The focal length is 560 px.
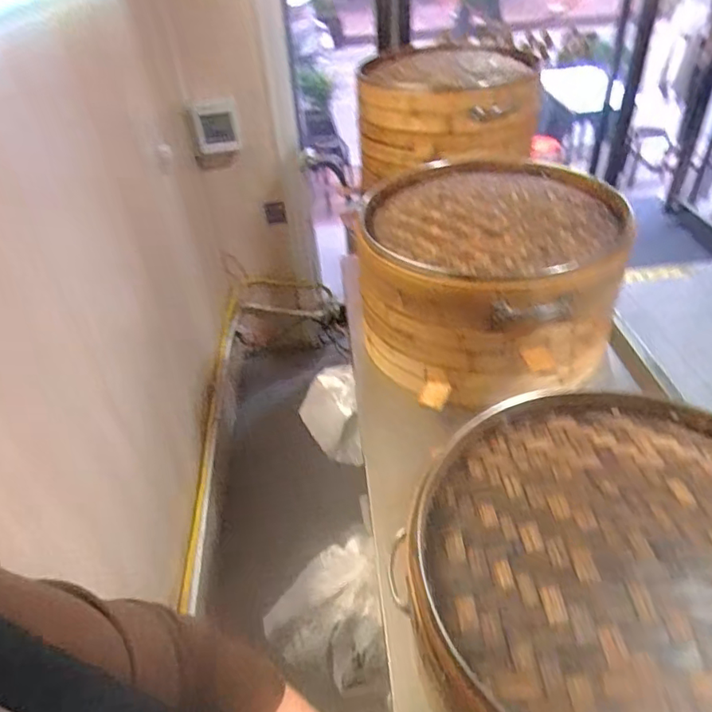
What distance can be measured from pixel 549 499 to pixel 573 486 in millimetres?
35

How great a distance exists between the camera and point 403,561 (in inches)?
26.39

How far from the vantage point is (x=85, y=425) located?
114.5 centimetres

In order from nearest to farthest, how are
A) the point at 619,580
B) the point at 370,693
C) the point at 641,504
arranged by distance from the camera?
the point at 619,580 → the point at 641,504 → the point at 370,693

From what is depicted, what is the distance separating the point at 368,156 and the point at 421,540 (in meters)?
1.182

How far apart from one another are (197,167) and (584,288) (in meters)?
1.337

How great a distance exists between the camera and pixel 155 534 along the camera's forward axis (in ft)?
4.552

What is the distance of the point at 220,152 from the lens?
5.703 feet

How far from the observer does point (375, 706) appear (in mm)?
939

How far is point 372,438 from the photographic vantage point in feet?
4.944

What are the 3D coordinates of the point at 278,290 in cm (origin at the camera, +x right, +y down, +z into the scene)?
(-30.4, -25.7, 220.4)

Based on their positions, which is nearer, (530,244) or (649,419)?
(649,419)

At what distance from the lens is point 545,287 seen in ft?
2.886

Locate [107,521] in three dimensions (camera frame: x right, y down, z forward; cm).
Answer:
(-53.4, 35.4, 120.8)

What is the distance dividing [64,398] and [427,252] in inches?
28.52

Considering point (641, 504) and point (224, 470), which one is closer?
point (641, 504)

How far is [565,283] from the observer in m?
0.897

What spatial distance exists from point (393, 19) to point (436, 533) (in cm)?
196.7

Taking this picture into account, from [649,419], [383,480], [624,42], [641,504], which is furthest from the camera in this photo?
[624,42]

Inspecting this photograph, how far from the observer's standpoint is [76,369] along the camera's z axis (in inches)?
42.68

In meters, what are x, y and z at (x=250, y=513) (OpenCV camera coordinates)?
(-0.399, 0.594, 2.129)

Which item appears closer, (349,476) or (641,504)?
(641,504)

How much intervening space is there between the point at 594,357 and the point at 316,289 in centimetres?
133.2
